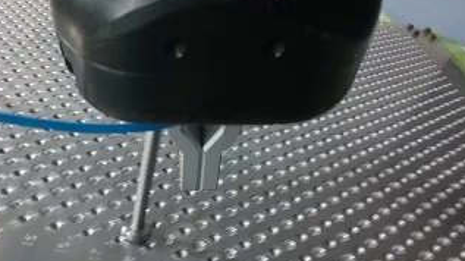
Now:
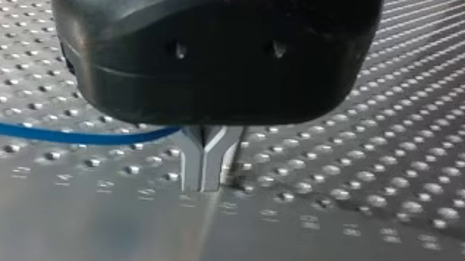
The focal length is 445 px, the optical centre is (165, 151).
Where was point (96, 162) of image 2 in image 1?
[29, 218]
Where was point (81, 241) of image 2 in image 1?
out of view
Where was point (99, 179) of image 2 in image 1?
[27, 233]
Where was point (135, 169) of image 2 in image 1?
[61, 225]
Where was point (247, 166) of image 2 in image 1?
[159, 225]
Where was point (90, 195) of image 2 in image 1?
[16, 247]
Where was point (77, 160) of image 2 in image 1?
[14, 216]
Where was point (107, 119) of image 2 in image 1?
[50, 179]
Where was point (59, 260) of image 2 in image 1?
out of view
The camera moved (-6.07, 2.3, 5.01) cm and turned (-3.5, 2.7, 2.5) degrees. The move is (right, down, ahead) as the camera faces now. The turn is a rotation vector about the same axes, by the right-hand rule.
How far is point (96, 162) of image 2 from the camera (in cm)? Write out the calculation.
Same point in image 1: (29, 218)
Lens distortion: small
Corrected for the turn = (29, 218) rotated by (3.5, -2.7, -2.5) degrees = (9, 198)
Parallax in x = 9 - 96 = -87 px
Pixels from centre = 9 - 165 = -156 px
Depth = (focal length × move right - pixels from centre × move ahead) / parallax = (445 × (-6.07) - (-156) × 5.01) / (-87) = (-2701.15 - (-781.56)) / (-87) = -1919.59 / (-87) = 22.1 cm
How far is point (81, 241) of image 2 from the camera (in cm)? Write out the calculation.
Same point in image 1: out of view, so can't triangulate
Depth by eye ≈ 18.4 cm
